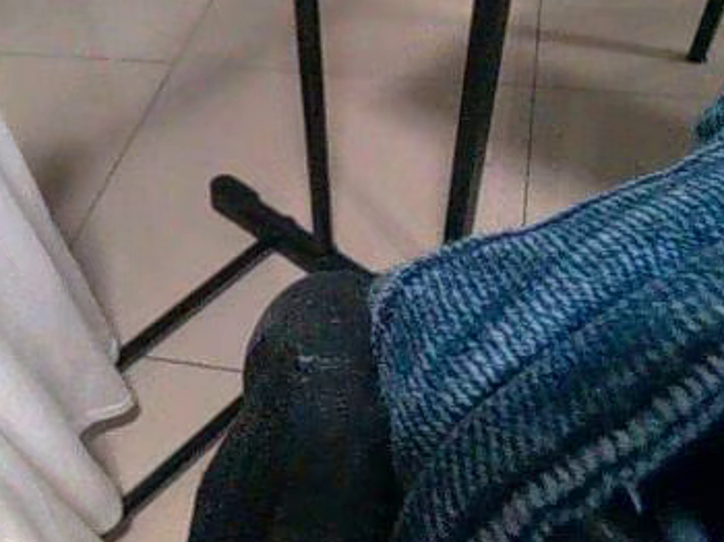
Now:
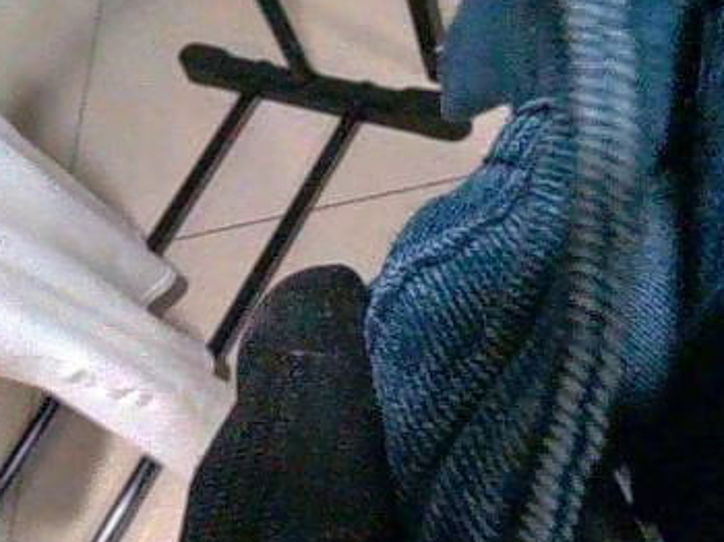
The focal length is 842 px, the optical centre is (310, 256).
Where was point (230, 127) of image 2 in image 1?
[237, 268]
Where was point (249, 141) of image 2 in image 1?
[249, 288]
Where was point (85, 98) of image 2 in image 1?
[106, 185]
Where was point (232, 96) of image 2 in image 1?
[249, 239]
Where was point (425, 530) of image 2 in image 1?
on the gripper
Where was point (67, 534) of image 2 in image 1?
out of view
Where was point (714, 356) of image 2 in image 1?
on the gripper
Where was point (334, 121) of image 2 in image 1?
hidden
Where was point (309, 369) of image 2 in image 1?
on the gripper
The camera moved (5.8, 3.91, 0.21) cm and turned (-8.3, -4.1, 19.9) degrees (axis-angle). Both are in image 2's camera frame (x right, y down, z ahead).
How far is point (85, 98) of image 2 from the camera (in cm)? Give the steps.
Same point in image 1: (106, 185)
Lens distortion: small
Without the rotation = (106, 185) rotated by (8.3, 4.1, -19.9) degrees = (132, 129)
Parallax in x = 132 - 85 = 47 px
Pixels from centre = 132 - 310 = -178 px
Depth = (focal length * move right - pixels from centre * move ahead) / parallax = (842 * 5.8 - (-178) * 0.21) / 47 = (4883.6 - (-37.38)) / 47 = 4920.98 / 47 = 104.7 cm
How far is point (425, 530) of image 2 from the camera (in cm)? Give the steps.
Same point in image 1: it moves with the camera, so can't triangulate
Estimated depth ≈ 6.2 cm
